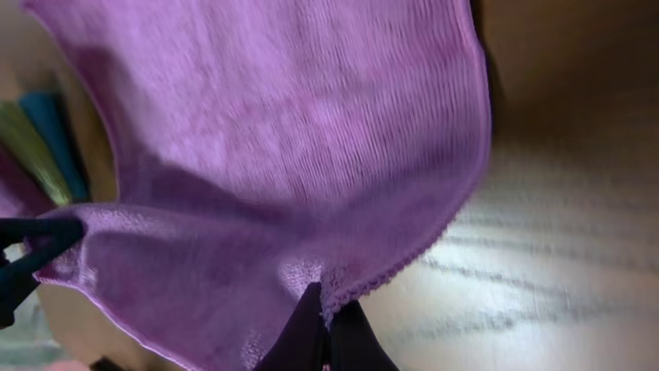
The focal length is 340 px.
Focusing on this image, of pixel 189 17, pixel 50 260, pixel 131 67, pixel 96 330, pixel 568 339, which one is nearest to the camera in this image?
pixel 568 339

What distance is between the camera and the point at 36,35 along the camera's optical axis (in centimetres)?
35.6

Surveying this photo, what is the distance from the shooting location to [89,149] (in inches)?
13.74

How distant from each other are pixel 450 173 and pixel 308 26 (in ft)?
0.289

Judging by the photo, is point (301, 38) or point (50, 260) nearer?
point (301, 38)

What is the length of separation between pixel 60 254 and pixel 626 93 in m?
0.311

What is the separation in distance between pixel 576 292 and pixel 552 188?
0.126ft

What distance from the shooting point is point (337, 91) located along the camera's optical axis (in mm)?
150

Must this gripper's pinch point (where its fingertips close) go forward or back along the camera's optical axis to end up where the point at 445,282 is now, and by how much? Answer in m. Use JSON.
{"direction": "forward", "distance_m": 0.051}

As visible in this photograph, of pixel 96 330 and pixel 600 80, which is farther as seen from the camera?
pixel 96 330

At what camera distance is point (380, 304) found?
0.557ft

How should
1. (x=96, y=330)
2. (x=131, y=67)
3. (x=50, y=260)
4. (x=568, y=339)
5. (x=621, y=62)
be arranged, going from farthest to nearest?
(x=96, y=330) → (x=131, y=67) → (x=50, y=260) → (x=568, y=339) → (x=621, y=62)

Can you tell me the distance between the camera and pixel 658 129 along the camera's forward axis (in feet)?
0.310

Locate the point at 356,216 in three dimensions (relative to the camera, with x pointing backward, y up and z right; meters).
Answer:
(-0.163, -0.016, 0.015)

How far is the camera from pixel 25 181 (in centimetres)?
33.7

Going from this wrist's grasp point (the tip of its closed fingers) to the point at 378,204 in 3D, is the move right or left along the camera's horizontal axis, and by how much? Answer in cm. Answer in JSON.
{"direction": "right", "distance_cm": 2.4}

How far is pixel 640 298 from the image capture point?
0.106m

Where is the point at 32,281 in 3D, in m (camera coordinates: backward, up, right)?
(-0.221, -0.065, -0.196)

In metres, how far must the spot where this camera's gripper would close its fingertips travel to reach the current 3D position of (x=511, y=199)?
0.079

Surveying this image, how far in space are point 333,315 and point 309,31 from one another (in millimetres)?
123

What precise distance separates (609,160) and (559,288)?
48 mm

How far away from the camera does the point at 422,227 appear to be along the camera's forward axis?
0.141 m

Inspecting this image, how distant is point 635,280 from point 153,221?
250 millimetres

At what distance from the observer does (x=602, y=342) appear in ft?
0.379

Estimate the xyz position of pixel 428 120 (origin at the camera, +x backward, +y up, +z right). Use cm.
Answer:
(-13.2, 2.5, 4.0)

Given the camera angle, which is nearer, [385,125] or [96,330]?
[385,125]

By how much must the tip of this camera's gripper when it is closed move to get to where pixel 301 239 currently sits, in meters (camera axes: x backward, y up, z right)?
(-0.090, 0.004, -0.014)
